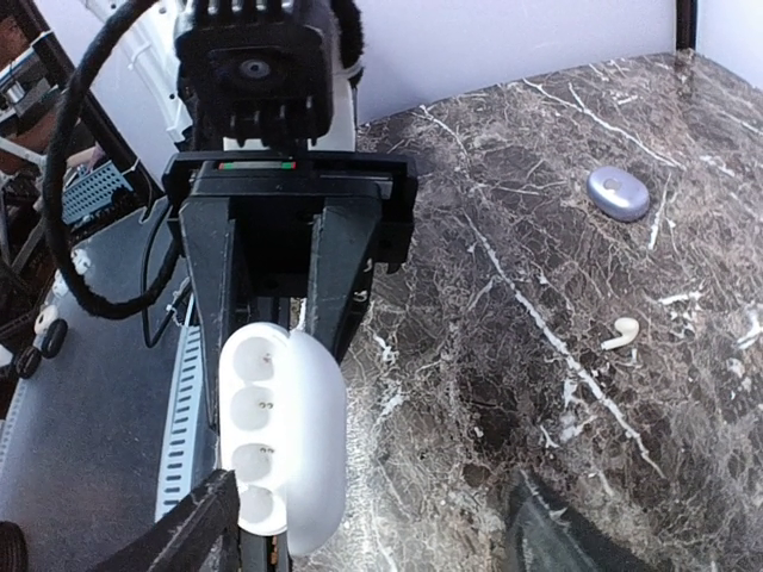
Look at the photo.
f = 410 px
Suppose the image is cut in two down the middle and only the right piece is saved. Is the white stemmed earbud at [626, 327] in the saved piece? yes
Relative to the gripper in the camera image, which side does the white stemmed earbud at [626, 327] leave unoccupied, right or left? left
